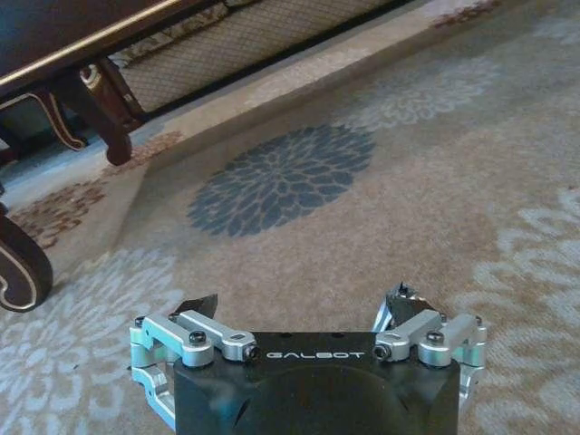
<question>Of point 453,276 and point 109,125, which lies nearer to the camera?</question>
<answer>point 453,276</answer>
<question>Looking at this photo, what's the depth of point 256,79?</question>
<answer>Maybe 1491mm.</answer>
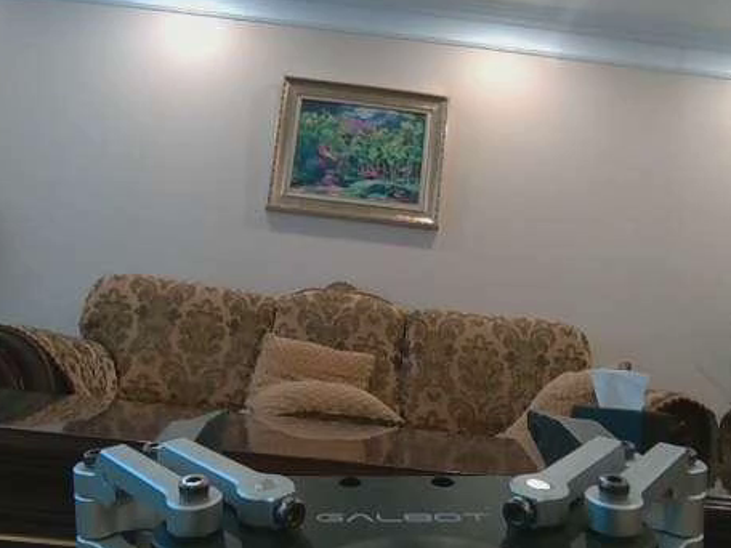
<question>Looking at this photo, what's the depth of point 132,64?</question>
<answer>Maybe 2998mm.</answer>
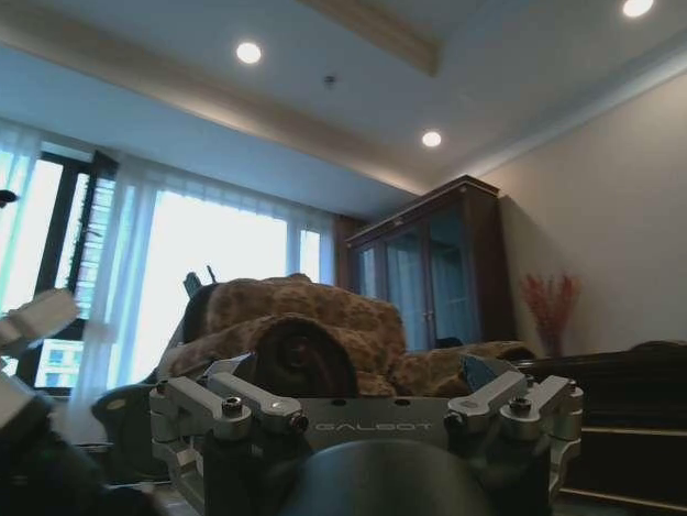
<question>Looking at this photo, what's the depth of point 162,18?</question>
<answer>Maybe 2481mm.</answer>
